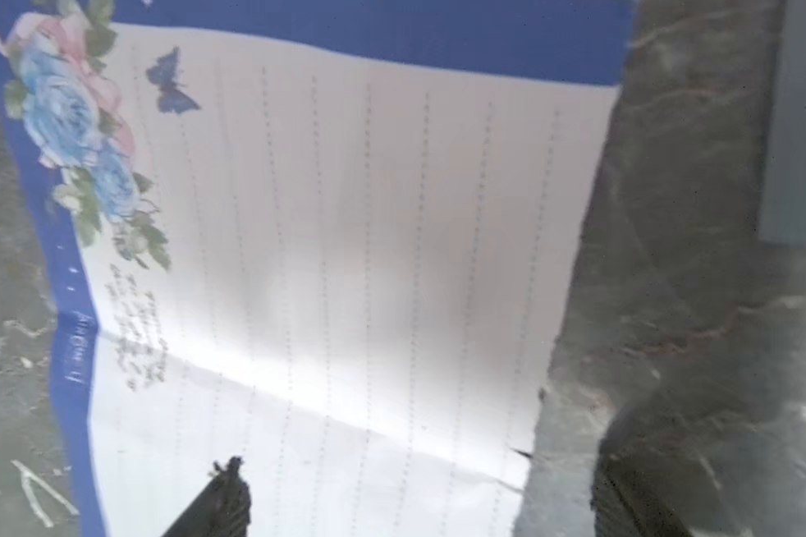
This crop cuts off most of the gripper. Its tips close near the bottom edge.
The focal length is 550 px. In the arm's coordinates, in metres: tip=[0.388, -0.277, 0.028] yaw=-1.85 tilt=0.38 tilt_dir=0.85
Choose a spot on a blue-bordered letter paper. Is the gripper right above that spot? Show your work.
Blue-bordered letter paper: at (317, 278)
Where the gripper would land: (441, 456)
Gap right in the picture ≈ -0.025 m
Gap up in the picture ≈ 0.032 m
Picture right, in the arm's axes = (cos(yaw), sin(yaw)) = (cos(-1.85), sin(-1.85)) = (-0.276, -0.961)
Picture up, in the arm's axes = (-sin(yaw), cos(yaw)) = (0.961, -0.276)
Move = gap right * picture right + gap up * picture up = -0.025 * (-0.276, -0.961) + 0.032 * (0.961, -0.276) = (0.038, 0.015) m
Target = tip + move = (0.388, -0.277) + (0.038, 0.015) = (0.426, -0.262) m
Length of the move = sqrt(0.038^2 + 0.015^2) = 0.041 m
Lined up (within 0.02 m)? 0.041 >= 0.02, so no
